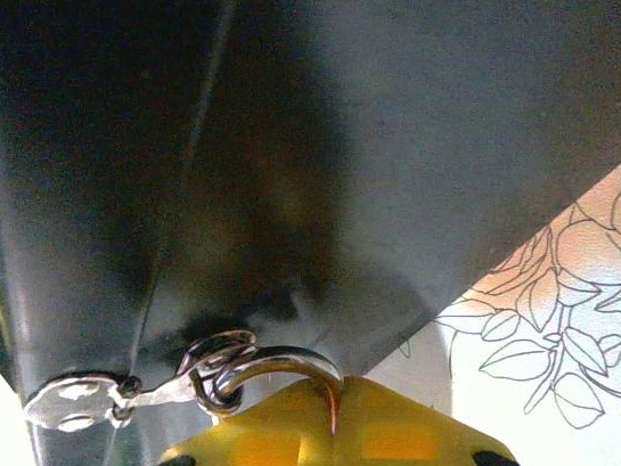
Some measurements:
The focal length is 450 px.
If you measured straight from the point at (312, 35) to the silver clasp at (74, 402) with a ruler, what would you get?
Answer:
2.5 in
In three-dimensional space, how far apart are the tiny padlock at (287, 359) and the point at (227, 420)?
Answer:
0.6 in
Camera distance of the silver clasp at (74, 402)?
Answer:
2.7 in
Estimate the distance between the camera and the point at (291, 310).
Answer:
3.3 in
